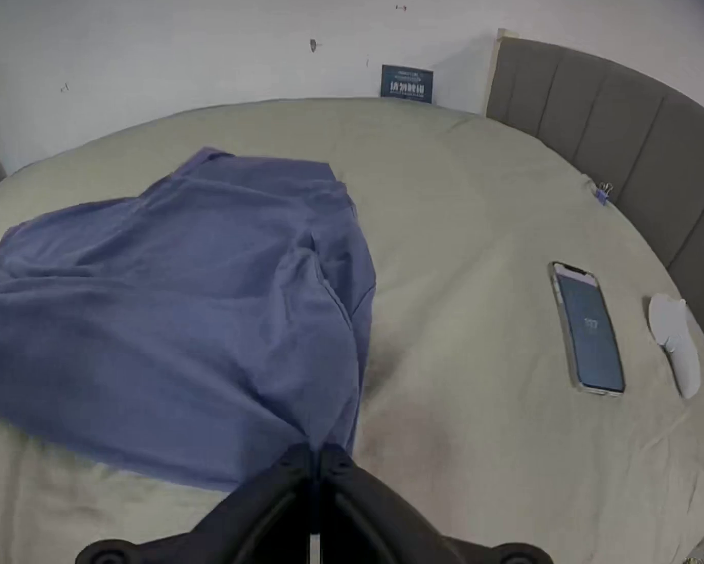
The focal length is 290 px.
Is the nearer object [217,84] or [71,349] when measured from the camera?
[71,349]

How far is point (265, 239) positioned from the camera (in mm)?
238

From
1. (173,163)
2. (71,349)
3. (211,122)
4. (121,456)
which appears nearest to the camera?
(121,456)

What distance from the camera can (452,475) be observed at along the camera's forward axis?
14.1 cm

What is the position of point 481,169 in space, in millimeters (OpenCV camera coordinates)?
(203, -179, 411)

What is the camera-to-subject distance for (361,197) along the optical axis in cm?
32.2

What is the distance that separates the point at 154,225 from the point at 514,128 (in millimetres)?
867

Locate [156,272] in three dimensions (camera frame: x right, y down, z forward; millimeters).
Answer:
(-166, -13, 212)

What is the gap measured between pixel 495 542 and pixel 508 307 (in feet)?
0.59

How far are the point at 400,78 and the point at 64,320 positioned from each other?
1065 millimetres

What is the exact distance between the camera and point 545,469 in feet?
0.47

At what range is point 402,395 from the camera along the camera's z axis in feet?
0.57

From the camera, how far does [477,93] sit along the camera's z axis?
84.9 centimetres

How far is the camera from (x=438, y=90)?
0.86m

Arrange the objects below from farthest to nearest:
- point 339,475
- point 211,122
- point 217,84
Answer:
point 217,84
point 211,122
point 339,475

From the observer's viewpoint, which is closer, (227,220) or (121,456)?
(121,456)

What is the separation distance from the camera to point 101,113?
2.330ft

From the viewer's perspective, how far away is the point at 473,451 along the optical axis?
5.97 inches

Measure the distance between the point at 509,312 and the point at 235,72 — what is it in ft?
3.36

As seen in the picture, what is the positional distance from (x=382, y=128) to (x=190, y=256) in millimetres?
456

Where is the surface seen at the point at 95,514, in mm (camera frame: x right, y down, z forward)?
(-163, 145, 92)

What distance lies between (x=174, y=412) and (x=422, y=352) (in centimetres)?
17.0

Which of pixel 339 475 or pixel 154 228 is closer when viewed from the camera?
pixel 339 475
